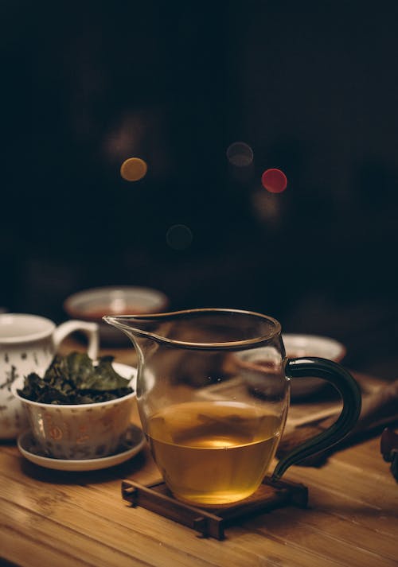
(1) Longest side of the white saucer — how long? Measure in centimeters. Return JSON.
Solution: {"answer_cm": 6.5}
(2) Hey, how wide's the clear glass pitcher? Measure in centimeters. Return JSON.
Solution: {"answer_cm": 12.6}
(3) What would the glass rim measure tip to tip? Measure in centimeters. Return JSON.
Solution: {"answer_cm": 9.0}
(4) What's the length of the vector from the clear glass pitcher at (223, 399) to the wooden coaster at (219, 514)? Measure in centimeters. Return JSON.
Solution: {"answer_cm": 5.8}
